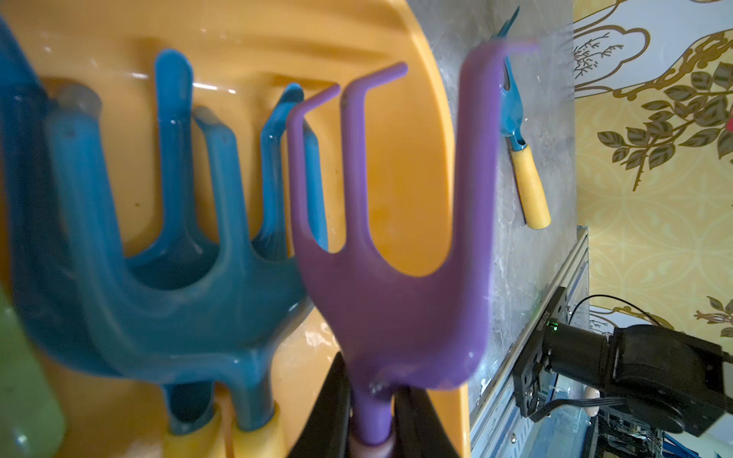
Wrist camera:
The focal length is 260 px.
approach-axis distance from fingertips to the handle at column 533, row 197: 208mm
the handle at column 533, row 197 left or right of hand: Right
